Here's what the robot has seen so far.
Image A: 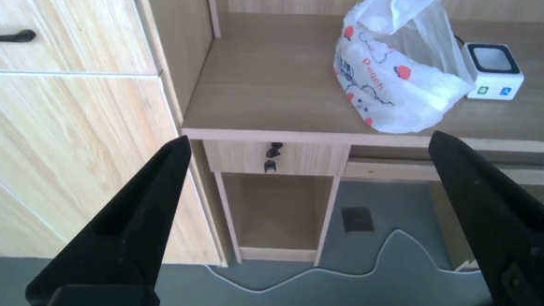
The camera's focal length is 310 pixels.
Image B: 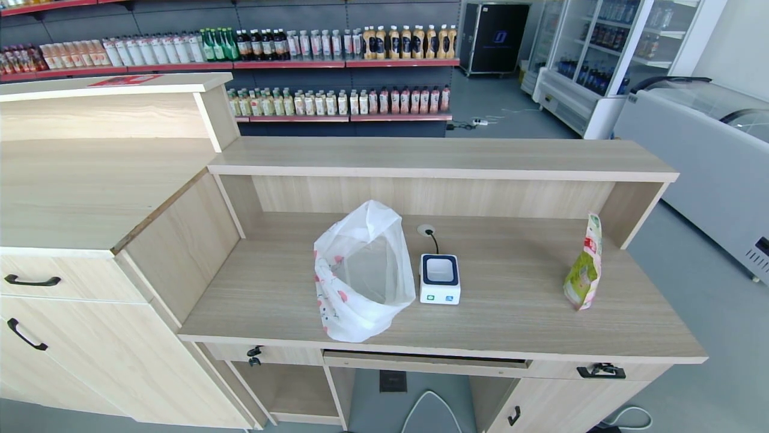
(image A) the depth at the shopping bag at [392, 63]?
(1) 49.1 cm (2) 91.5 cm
1
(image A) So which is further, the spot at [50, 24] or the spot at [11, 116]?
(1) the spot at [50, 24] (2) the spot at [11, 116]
2
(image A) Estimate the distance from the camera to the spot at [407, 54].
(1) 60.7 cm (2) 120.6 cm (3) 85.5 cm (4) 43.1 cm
1
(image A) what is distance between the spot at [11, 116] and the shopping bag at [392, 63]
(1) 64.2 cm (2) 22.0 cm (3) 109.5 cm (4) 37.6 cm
1
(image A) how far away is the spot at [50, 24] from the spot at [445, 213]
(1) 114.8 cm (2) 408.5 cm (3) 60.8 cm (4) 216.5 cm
1
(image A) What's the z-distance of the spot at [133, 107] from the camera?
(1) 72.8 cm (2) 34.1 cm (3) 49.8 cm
3
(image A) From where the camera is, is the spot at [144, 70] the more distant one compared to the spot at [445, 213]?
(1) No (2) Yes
1
